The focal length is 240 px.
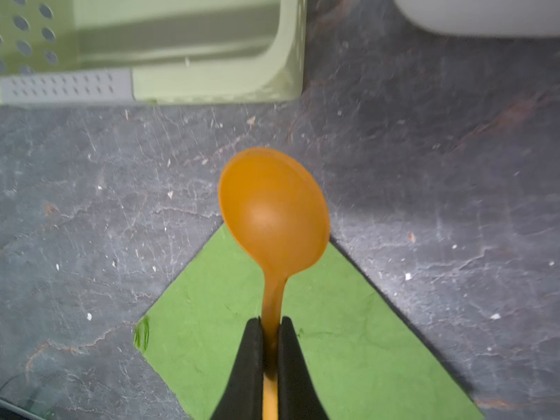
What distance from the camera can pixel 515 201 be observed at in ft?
0.458

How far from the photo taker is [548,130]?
0.428ft

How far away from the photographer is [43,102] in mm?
103

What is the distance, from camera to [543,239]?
140 mm

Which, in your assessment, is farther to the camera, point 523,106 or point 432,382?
point 432,382

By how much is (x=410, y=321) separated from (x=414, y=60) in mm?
155

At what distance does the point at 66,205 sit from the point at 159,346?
15.7cm

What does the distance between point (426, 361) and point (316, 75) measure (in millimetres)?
188

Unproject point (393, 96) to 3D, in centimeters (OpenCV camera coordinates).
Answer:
(6.8, -6.4, 14.3)

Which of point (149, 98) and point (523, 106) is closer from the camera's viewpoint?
point (149, 98)

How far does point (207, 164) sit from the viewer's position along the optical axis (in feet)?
0.593

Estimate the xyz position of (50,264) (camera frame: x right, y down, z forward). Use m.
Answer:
(-0.247, 0.055, 0.245)

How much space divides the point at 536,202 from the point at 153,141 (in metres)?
0.257

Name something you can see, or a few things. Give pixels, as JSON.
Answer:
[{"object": "orange spoon", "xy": [274, 214]}]

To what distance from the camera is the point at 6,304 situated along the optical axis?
27.8 centimetres

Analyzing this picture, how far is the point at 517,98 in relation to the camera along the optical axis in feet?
0.428

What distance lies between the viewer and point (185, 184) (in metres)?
0.189

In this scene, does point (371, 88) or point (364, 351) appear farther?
point (364, 351)
